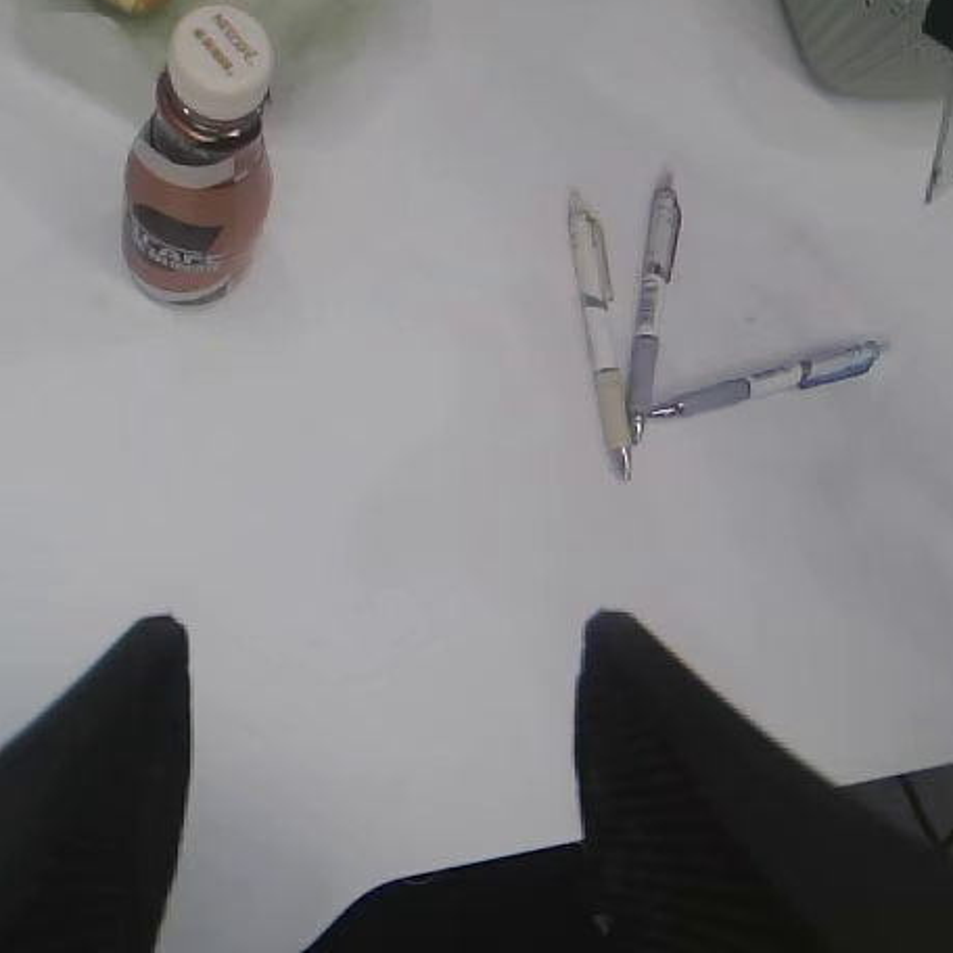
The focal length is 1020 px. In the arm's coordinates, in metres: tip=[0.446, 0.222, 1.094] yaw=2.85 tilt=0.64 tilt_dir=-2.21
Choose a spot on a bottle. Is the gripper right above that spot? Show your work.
Bottle: pixel (195, 174)
Spot straight below the gripper: (182, 666)
Offset right in the picture: about -0.012 m
Offset up in the picture: about 0.170 m
Picture right, in the arm's axes = (cos(yaw), sin(yaw)) = (cos(2.85), sin(2.85)) = (-0.958, 0.287)
Picture up, in the arm's axes = (-sin(yaw), cos(yaw)) = (-0.287, -0.958)
Move = offset right * picture right + offset up * picture up = -0.012 * (-0.958, 0.287) + 0.170 * (-0.287, -0.958) = (-0.037, -0.166) m
Target = tip + move = (0.446, 0.222) + (-0.037, -0.166) = (0.409, 0.056) m
Length of the move = sqrt((-0.037)^2 + (-0.166)^2) = 0.170 m
Lined up (within 0.02 m)? 0.170 >= 0.02, so no
